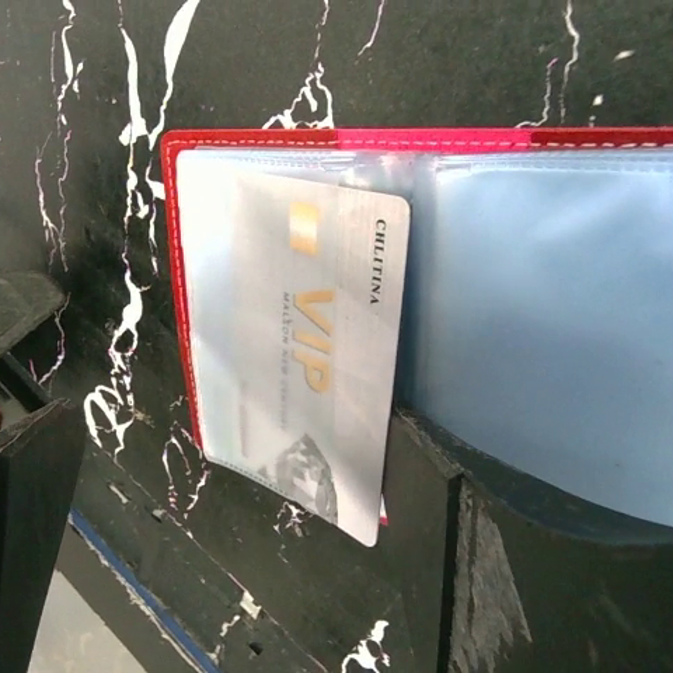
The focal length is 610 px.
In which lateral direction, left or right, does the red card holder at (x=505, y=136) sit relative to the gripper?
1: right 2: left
1
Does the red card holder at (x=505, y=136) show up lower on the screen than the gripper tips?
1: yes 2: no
2
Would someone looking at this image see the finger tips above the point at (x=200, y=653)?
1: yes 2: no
1
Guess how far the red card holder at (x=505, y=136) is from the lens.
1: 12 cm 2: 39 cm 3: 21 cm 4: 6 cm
1
